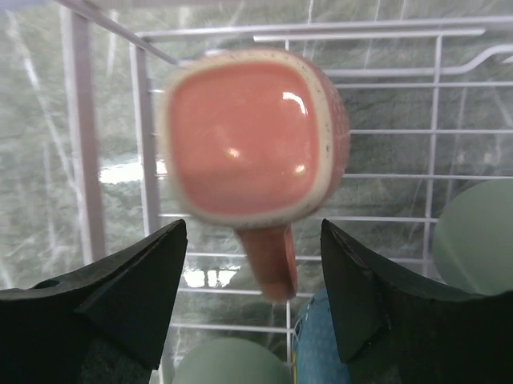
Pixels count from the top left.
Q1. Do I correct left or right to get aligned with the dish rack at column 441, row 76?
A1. Right

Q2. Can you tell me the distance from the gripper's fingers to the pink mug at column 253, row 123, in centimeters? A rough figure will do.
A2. 7 cm

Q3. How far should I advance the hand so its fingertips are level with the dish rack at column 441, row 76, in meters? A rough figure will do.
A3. 0.12 m

